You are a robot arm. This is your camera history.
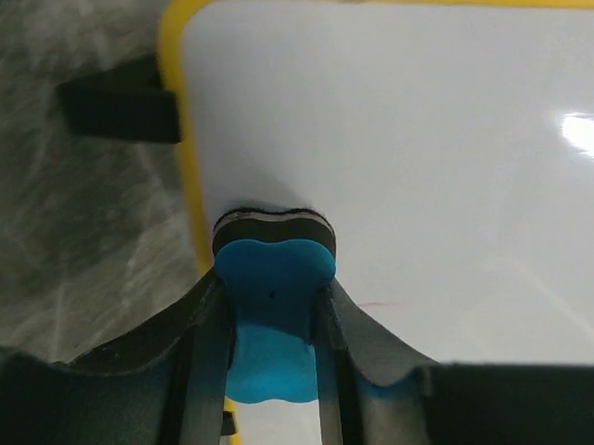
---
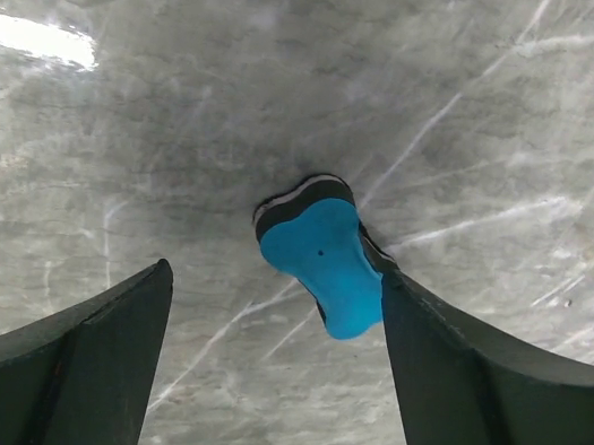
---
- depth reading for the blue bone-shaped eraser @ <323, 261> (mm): 160
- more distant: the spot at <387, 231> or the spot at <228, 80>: spot at <387, 231>
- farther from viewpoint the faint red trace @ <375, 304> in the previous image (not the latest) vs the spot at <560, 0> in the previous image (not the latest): faint red trace @ <375, 304> in the previous image (not the latest)
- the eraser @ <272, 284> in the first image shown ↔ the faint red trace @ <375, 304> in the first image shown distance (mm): 57
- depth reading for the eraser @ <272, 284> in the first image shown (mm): 128
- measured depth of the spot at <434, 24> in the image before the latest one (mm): 106
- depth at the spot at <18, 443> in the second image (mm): 69
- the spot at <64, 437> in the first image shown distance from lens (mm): 47
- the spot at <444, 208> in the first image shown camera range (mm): 138
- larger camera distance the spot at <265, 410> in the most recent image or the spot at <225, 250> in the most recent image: spot at <265, 410> in the most recent image
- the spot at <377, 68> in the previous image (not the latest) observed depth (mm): 112
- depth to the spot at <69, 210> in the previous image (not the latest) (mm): 131
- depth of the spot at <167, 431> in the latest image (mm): 250
